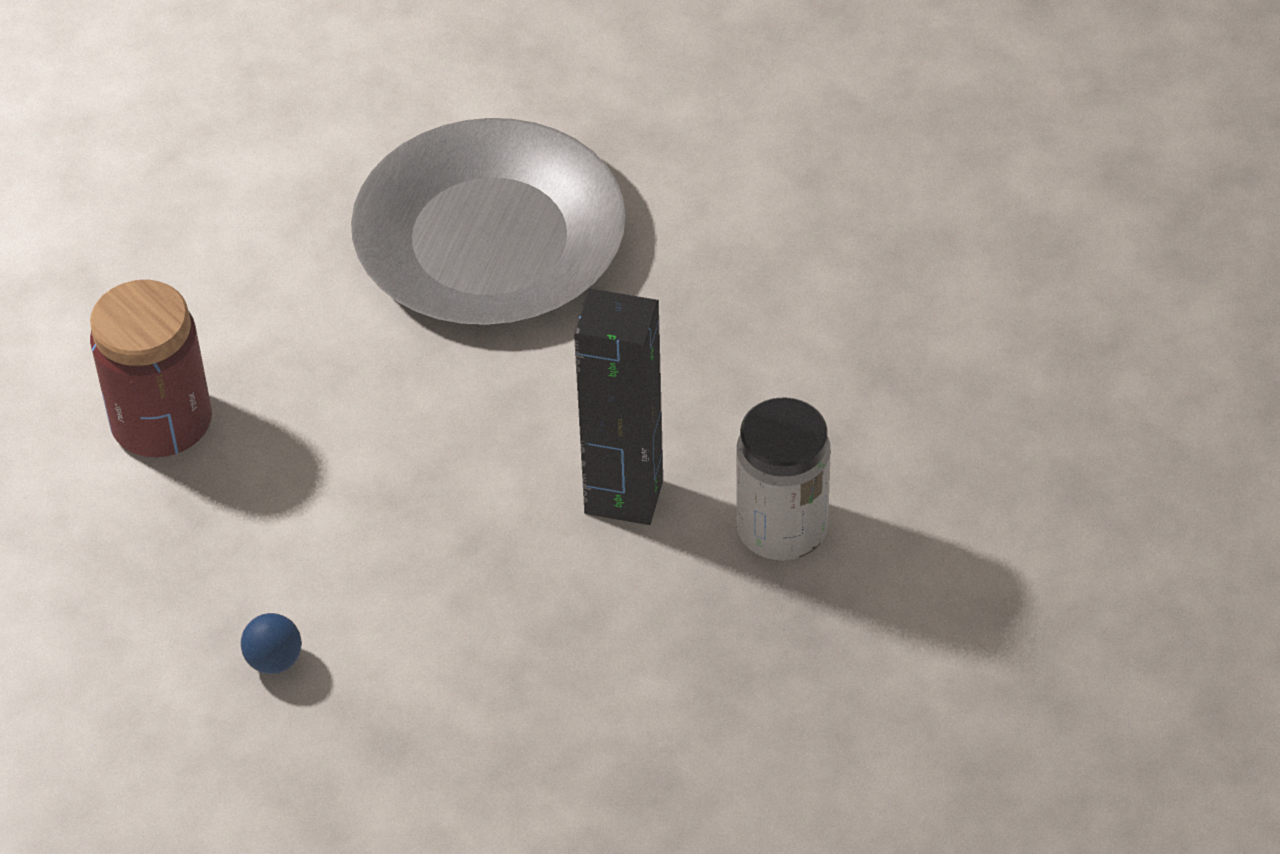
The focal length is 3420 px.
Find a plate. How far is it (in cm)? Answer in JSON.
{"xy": [488, 221], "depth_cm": 242.5}
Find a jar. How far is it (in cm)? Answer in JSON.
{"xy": [150, 368], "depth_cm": 223.0}
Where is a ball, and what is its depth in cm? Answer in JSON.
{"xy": [271, 643], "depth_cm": 216.9}
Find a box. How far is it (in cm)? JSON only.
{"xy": [619, 405], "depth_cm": 216.7}
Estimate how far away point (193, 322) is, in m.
2.256
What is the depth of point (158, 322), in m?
2.231
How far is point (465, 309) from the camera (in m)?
2.363
